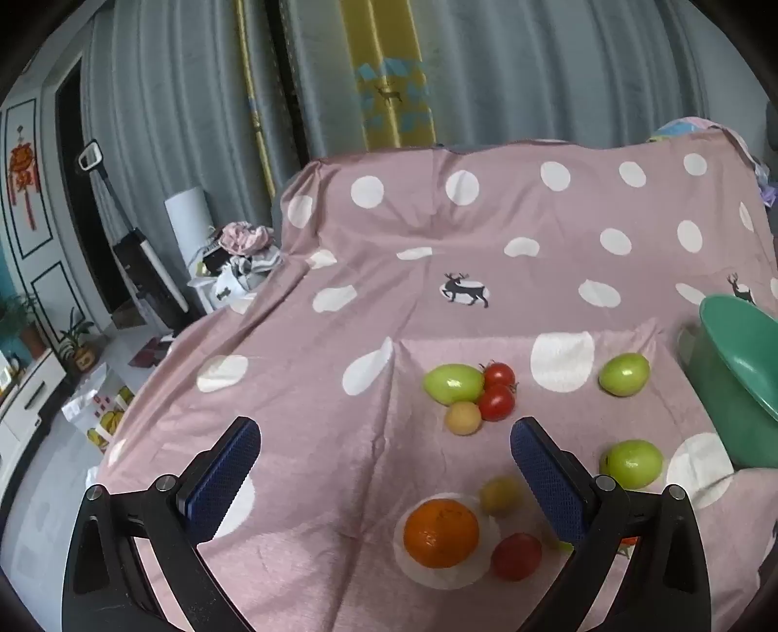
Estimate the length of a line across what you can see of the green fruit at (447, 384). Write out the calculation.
True size ~ 5.1 cm
Opposite edges: (423, 388), (483, 379)
Apparent size = sqrt((483 - 423)**2 + (388 - 379)**2) = 61 px
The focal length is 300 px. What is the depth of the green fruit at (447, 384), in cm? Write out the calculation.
Distance from the camera = focal length * true size / apparent size = 300 * 5.1 / 61 = 25.1 cm
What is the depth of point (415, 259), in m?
0.511
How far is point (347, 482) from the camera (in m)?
0.168
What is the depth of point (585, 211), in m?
0.456
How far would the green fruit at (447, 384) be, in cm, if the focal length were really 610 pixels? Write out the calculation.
Distance from the camera = focal length * true size / apparent size = 610 * 5.1 / 61 = 51.0 cm
